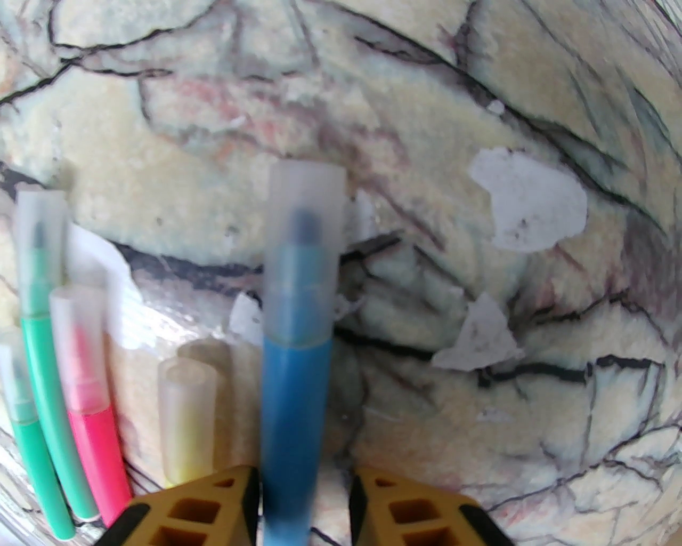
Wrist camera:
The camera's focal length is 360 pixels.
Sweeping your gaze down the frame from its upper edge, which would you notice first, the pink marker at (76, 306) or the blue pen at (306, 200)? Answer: the blue pen
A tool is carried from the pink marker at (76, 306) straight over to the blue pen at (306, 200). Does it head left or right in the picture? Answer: right
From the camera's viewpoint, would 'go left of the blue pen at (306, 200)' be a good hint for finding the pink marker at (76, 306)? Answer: yes
